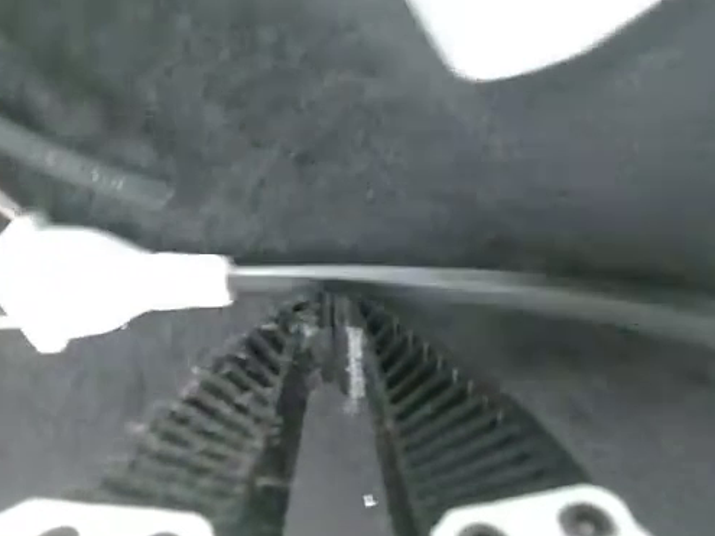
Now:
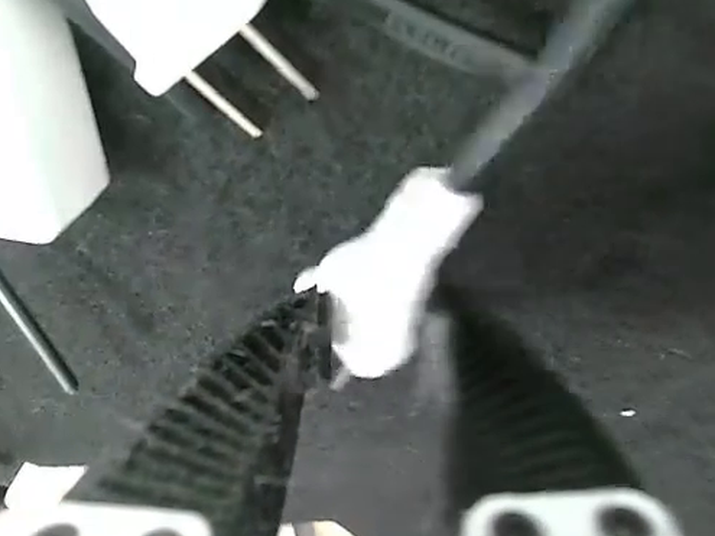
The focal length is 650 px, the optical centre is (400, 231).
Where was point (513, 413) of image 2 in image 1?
on the gripper
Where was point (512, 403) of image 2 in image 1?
on the gripper
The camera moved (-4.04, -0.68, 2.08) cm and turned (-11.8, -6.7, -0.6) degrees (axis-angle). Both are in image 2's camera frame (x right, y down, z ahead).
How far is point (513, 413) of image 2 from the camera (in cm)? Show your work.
In image 1: it moves with the camera, so can't triangulate
Estimated depth ≈ 9.7 cm
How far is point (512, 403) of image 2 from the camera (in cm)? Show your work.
In image 1: it moves with the camera, so can't triangulate
Estimated depth ≈ 9.9 cm
